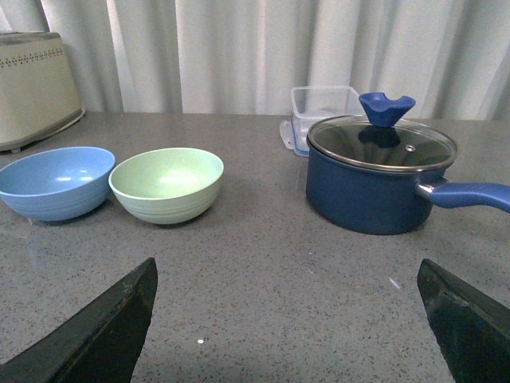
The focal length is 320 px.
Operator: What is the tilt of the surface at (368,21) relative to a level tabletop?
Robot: around 87 deg
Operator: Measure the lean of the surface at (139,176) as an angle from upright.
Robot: around 27 deg
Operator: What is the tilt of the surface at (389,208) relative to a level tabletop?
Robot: around 84 deg
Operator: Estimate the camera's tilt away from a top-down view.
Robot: around 60 deg
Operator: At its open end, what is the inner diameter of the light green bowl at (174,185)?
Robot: around 128 mm
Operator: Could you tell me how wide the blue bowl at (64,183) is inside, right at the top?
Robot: around 132 mm
